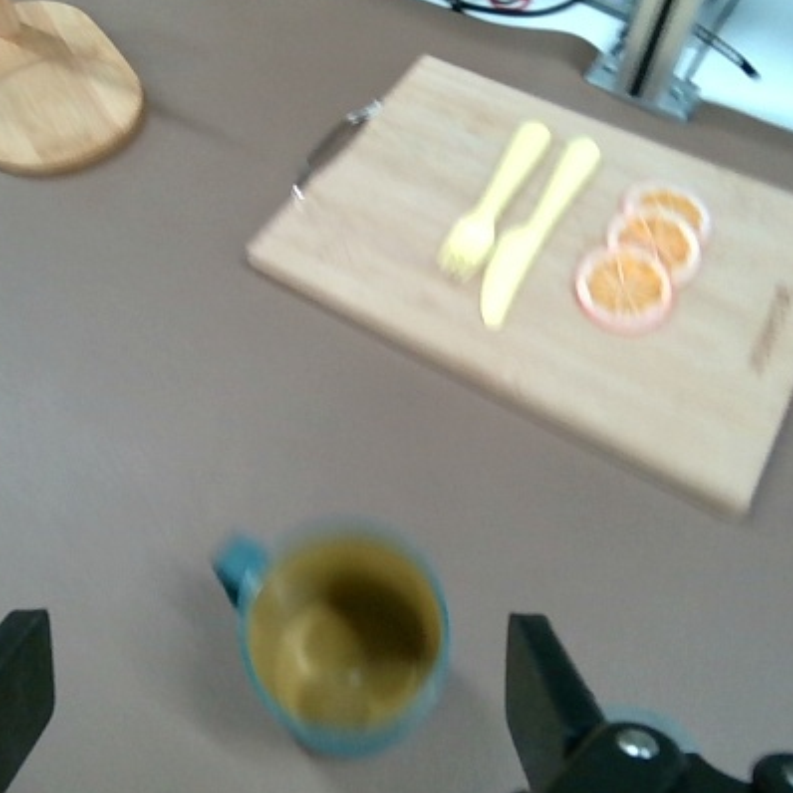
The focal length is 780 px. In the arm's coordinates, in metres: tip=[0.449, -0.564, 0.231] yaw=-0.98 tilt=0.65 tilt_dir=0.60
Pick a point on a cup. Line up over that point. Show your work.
Cup: pixel (345, 636)
Where the gripper would land: (317, 759)
Error right in the image ≈ 0.015 m
Error up in the image ≈ 0.053 m
Image right, in the arm's axes = (cos(yaw), sin(yaw)) = (cos(-0.98), sin(-0.98)) = (0.557, -0.830)
Image up, in the arm's axes = (-sin(yaw), cos(yaw)) = (0.830, 0.557)
Move = error right × image right + error up × image up = 0.015 × (0.557, -0.830) + 0.053 × (0.830, 0.557) = (0.052, 0.017) m
Goal = tip + move = (0.449, -0.564) + (0.052, 0.017) = (0.501, -0.547) m
Distance to move = √(0.052² + 0.017²) = 0.055 m
Lined up before the move (within 0.02 m)? 0.055 ≥ 0.02, so no
